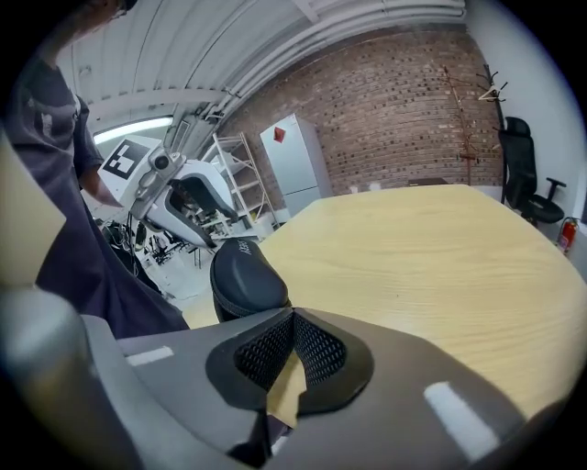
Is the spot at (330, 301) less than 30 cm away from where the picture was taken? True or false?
True.
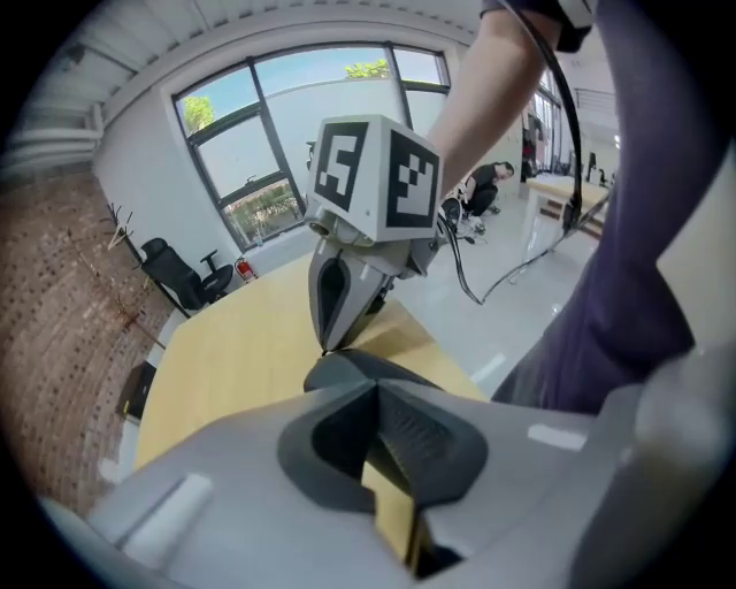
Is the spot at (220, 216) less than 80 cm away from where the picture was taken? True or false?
False.
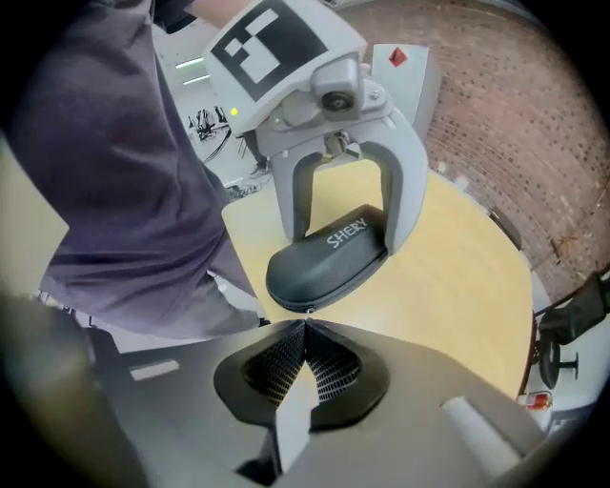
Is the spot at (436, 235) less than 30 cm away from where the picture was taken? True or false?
True.
